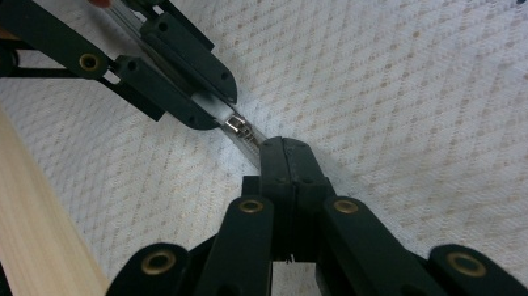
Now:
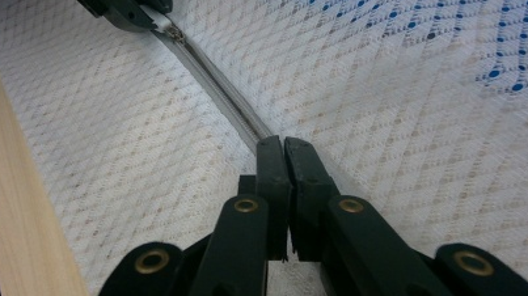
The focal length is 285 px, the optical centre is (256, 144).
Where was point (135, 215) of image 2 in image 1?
[90, 139]
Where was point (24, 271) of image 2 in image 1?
[7, 201]
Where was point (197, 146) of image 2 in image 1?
hidden
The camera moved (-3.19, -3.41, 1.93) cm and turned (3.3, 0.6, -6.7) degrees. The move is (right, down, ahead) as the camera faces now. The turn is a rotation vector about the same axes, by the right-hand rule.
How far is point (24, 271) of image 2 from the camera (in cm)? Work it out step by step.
Match in image 1: (7, 201)
Lens distortion: small
With the camera's turn undone = (7, 201) rotated by (-3.3, -0.6, 6.7) degrees = (-7, 188)
Shift in y = 188 - 271 = -83 px
Pixels from centre = 188 - 144 = 44 px
Depth = (focal length * move down - pixels from centre * move ahead) / shift = (285 * (-3.41) - 44 * 1.93) / (-83) = (-971.85 - 84.92) / (-83) = -1056.77 / (-83) = 12.7 cm
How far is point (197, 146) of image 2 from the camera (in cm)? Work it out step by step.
Match in image 1: hidden, so can't triangulate
Depth ≈ 11.0 cm
